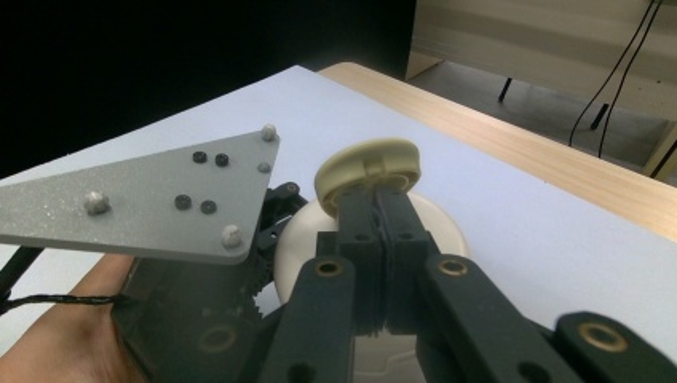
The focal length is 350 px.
3D dist the surface at [414, 286] to the surface at [475, 150]: 31.3 cm.
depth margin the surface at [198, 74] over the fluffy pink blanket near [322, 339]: Not in this picture.
sensor-to-surface at [617, 123] distance: 151.4 cm.
